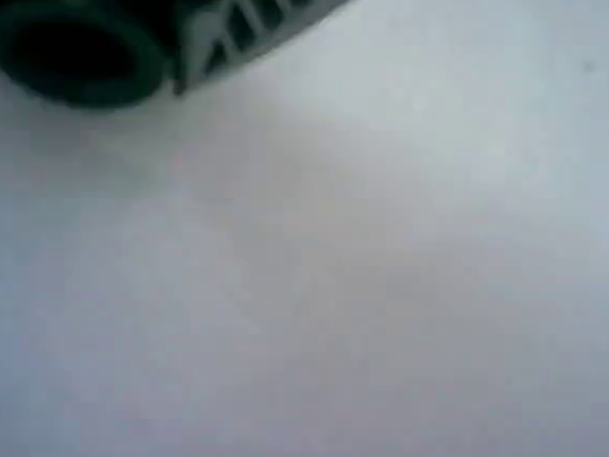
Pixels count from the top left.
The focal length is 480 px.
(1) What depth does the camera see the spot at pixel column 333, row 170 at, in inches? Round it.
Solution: ~5in
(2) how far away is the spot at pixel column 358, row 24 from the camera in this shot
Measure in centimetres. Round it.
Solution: ~11cm
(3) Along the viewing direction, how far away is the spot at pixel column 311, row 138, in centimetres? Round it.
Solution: ~13cm
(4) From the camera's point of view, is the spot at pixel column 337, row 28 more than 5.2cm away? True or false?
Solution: True
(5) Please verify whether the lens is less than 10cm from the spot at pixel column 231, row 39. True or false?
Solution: True
